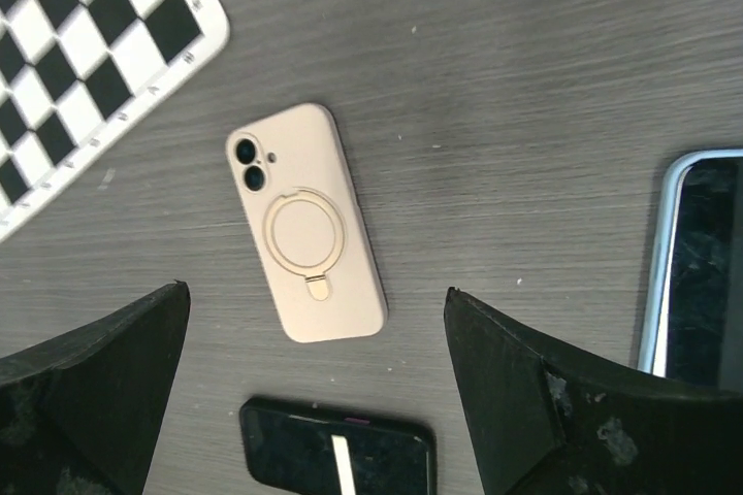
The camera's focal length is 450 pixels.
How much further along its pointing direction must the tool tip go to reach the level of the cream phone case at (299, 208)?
Around 11.9 cm to go.

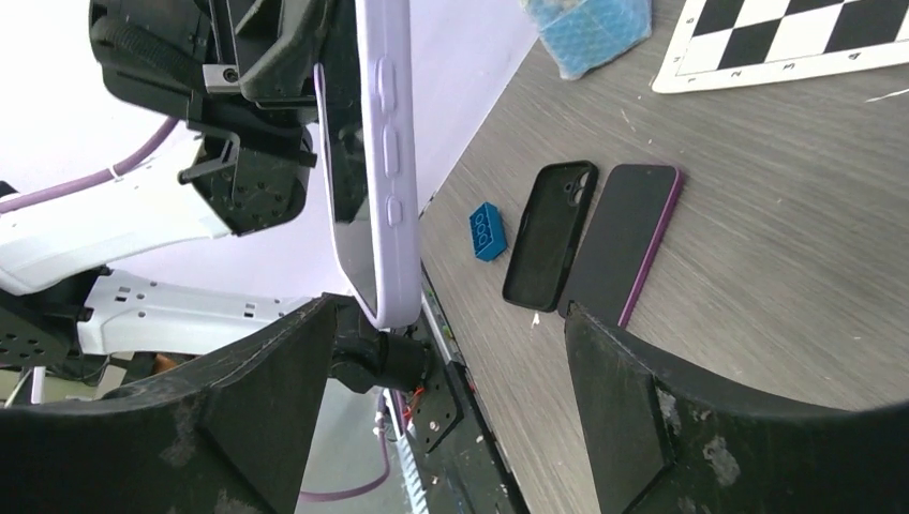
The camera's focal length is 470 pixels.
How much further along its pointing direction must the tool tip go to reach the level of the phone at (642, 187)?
Around 20.6 cm to go.

